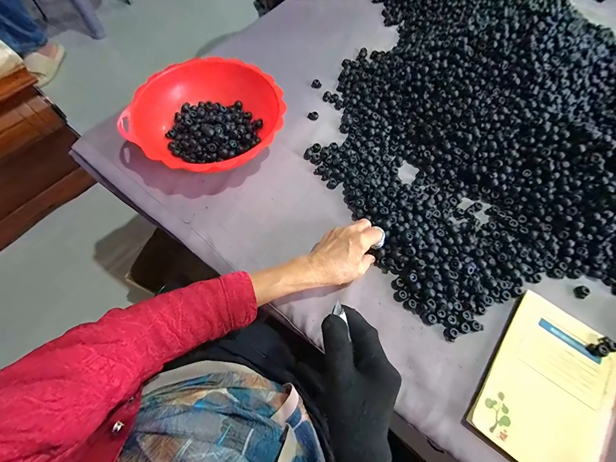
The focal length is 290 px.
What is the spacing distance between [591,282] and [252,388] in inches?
20.62

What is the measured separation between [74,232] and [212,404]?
3.662 feet

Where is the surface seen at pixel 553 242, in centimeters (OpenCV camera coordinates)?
(38.3, 1.8, 44.8)

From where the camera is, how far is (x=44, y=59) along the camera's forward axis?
1.396m

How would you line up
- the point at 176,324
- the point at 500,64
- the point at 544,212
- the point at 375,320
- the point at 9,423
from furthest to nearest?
the point at 500,64, the point at 544,212, the point at 375,320, the point at 176,324, the point at 9,423

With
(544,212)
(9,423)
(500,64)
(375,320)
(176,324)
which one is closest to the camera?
(9,423)

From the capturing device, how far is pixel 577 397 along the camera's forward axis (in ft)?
1.174

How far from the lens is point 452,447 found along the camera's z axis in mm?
350

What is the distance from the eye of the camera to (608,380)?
1.215ft

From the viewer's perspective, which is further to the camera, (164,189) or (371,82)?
(371,82)

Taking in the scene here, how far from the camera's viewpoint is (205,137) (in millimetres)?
479

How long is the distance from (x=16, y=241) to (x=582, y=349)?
5.072ft

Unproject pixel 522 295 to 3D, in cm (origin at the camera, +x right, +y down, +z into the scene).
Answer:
(31.5, 9.4, 42.3)

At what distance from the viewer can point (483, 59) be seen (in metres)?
0.526

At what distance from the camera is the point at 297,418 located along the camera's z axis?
12.76 inches

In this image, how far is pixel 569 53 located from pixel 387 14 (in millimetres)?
416

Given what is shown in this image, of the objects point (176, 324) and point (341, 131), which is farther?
point (341, 131)

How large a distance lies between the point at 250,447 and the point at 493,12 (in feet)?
2.766

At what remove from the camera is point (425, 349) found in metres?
0.391

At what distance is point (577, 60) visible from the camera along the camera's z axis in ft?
1.758

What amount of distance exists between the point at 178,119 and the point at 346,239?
1.287 ft

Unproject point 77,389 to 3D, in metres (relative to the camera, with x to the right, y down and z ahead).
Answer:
(-0.177, 0.122, 0.221)
